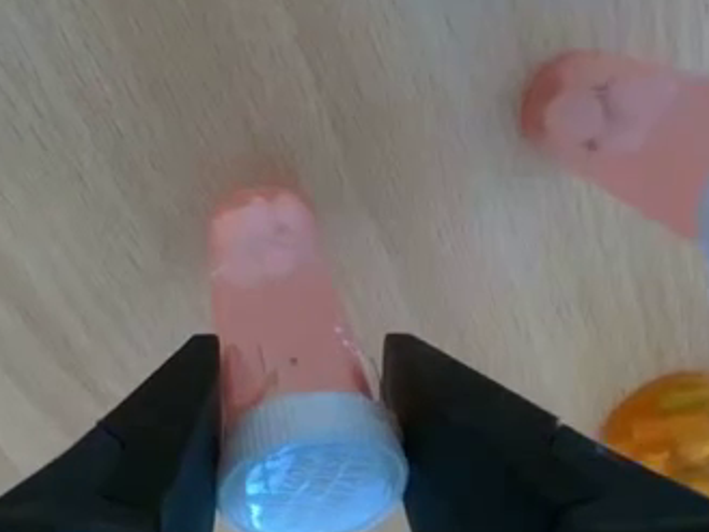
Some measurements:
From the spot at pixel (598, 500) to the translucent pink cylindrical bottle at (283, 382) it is 4.0 centimeters.
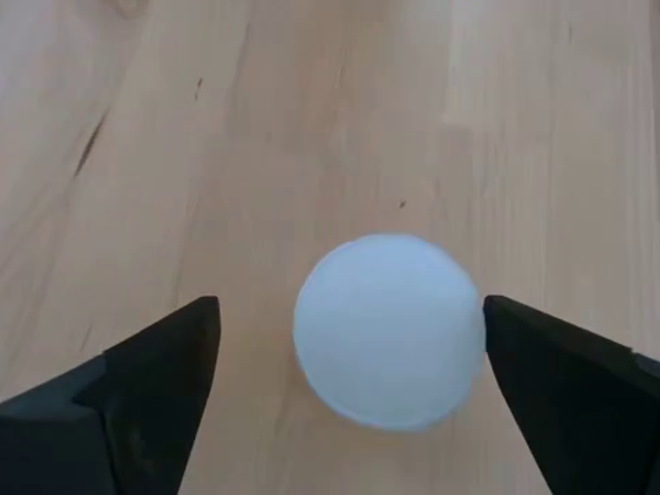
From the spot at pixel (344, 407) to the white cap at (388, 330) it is 1.9 centimeters.
